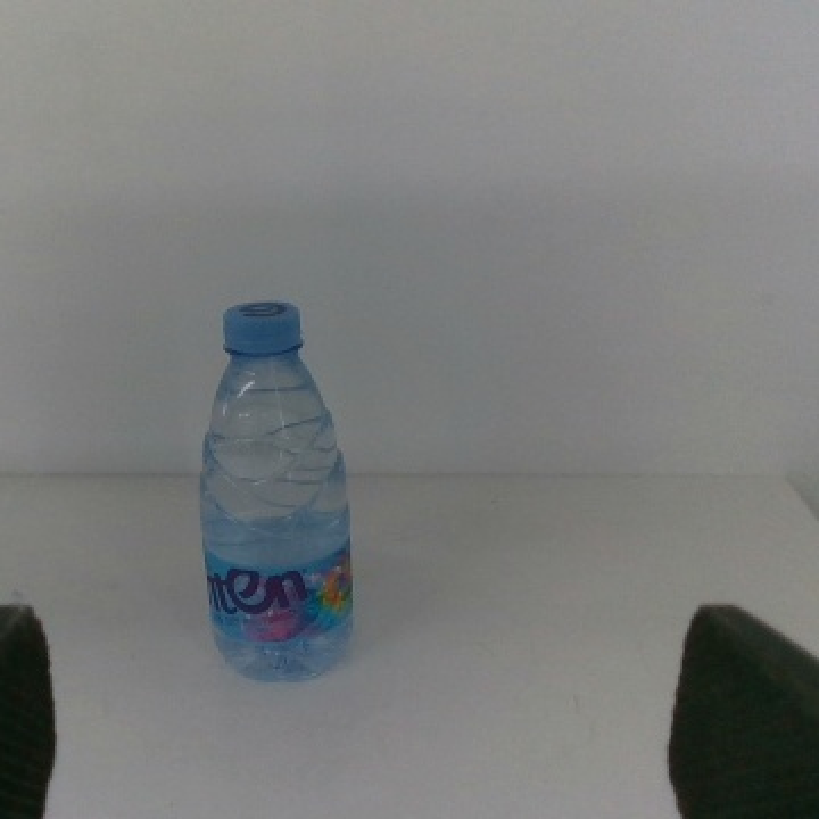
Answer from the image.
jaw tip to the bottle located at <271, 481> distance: 306mm.
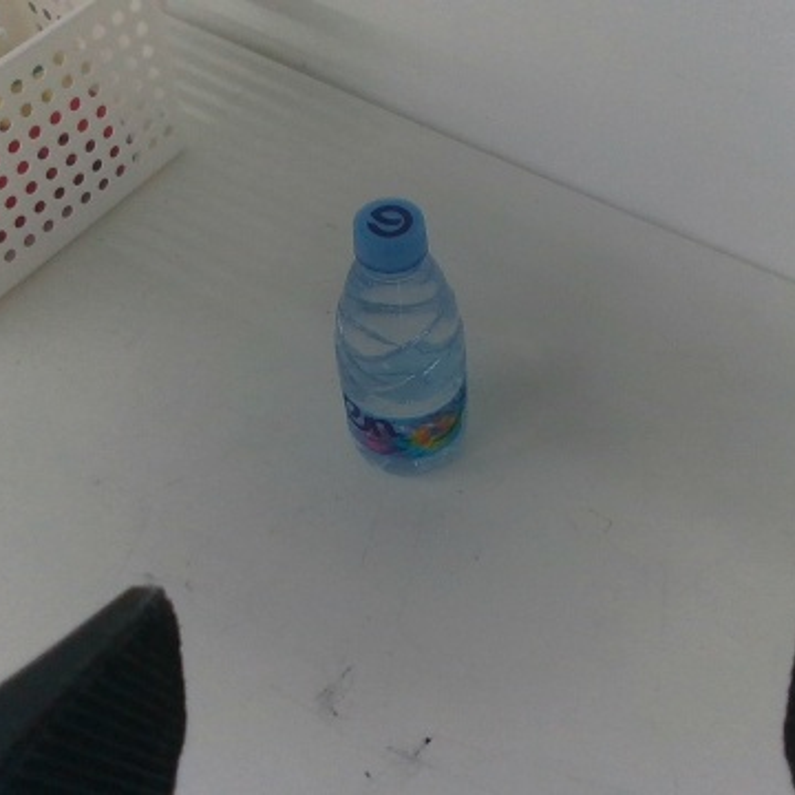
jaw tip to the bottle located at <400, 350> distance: 341mm.
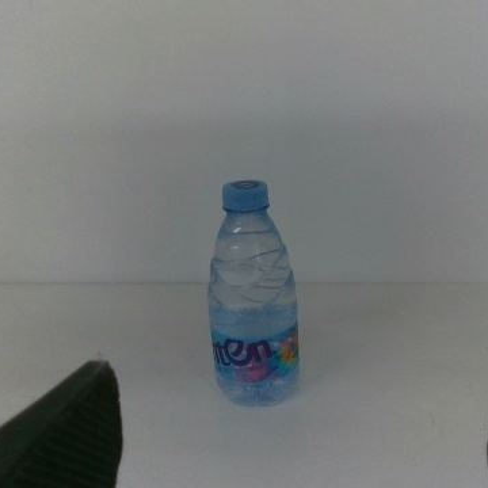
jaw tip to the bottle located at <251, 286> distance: 306mm.
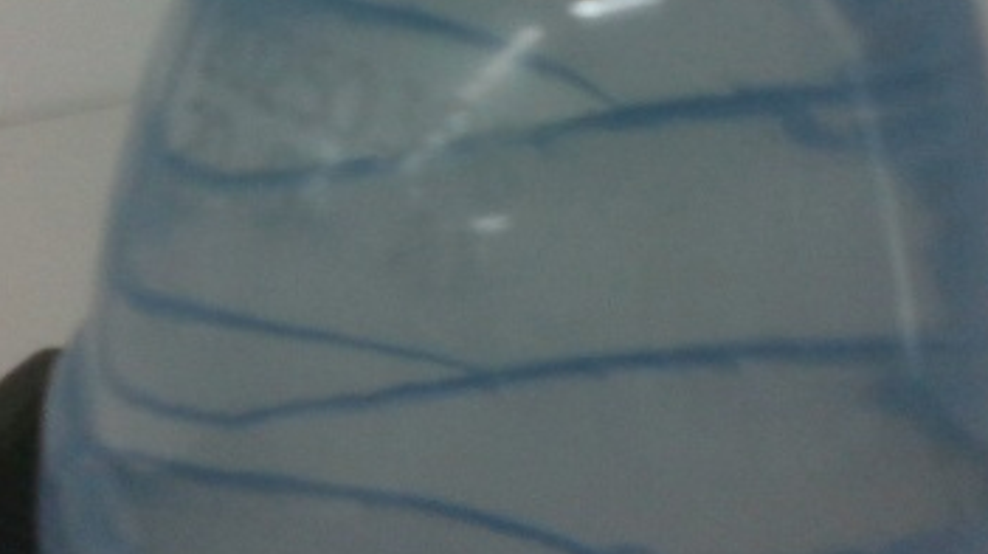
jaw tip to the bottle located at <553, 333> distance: 121mm.
